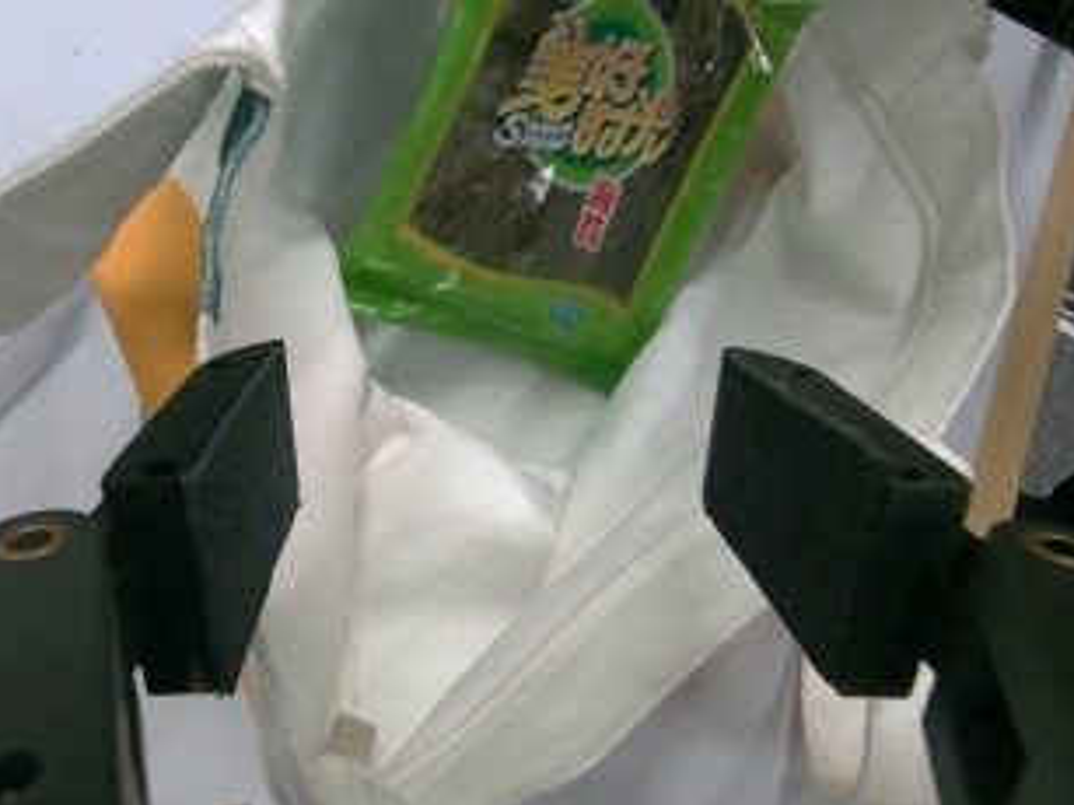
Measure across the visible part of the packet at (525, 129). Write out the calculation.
Actual span ≈ 9.4 cm
Opposite edges: (425, 83), (708, 214)
Span in the image = √((708 − 425)² + (214 − 83)²) = 312 px
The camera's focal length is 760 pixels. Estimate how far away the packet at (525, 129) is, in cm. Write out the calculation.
Depth = focal length × actual span / span in the image = 760 × 9.4 / 312 = 22.9 cm
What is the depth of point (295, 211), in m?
0.193
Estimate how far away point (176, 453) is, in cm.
7.8
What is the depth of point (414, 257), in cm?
22.2
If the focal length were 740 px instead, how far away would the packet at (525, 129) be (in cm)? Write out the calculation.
Depth = focal length × actual span / span in the image = 740 × 9.4 / 312 = 22.3 cm
